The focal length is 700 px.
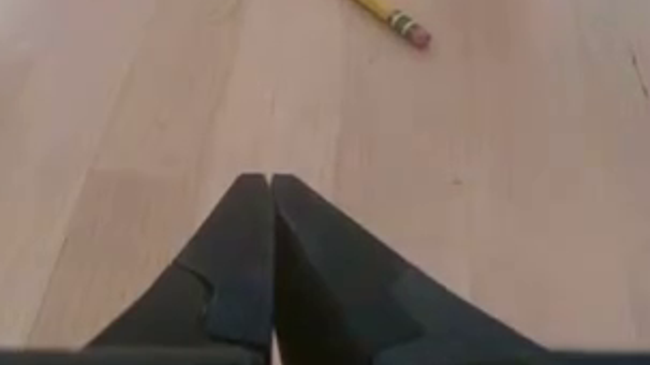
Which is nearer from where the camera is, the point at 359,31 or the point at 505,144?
the point at 505,144

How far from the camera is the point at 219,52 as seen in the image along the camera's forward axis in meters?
0.305

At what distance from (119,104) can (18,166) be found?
4.9 cm

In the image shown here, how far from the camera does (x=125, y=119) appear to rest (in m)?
0.282

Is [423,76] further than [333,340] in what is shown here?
Yes

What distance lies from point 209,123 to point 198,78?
2.7 centimetres

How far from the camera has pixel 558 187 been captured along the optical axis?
26.2cm

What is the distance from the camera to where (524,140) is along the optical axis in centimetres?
27.5

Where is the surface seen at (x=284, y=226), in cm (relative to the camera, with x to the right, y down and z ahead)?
(-0.6, 0.6, 9.2)

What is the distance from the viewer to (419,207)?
0.257 m

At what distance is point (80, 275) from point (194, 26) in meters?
0.131

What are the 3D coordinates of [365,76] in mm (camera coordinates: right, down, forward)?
(16, -44, 295)

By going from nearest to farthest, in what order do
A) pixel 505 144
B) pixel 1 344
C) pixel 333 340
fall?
pixel 333 340, pixel 1 344, pixel 505 144

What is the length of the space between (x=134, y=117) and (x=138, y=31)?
0.179 ft

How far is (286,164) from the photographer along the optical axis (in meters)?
0.268

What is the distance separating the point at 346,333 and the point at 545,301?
0.179m

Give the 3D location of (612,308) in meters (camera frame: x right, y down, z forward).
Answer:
(0.086, 0.037, 0.236)

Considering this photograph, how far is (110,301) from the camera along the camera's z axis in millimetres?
235

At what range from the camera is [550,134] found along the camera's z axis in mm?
276

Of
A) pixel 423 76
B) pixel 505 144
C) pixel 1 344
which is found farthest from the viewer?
pixel 423 76

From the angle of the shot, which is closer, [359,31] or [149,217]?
[149,217]

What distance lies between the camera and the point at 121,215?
0.255m
